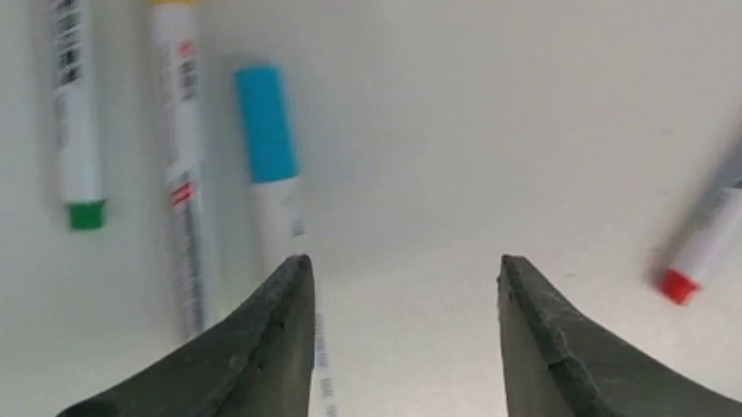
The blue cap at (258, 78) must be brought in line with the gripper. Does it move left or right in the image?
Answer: right
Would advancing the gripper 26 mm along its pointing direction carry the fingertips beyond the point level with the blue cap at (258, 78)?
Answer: no
